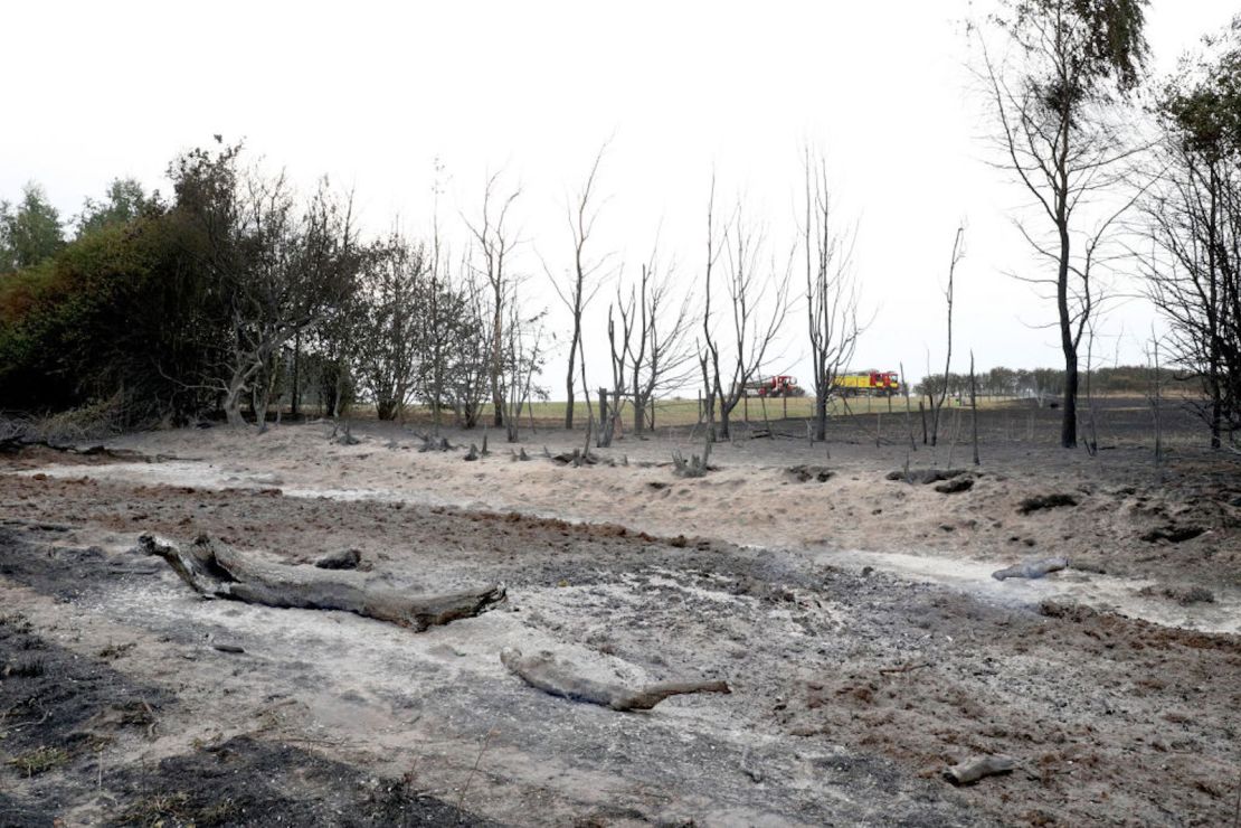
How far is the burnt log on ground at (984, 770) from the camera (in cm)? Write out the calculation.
Edge pixels: (946, 778), (1012, 759)
True size ~ 32.1 cm
Apparent size = sqrt((1012 - 946)**2 + (778 - 759)**2) = 69 px
Focal length ~ 910 px
Depth = focal length * true size / apparent size = 910 * 32.1 / 69 = 423.3 cm
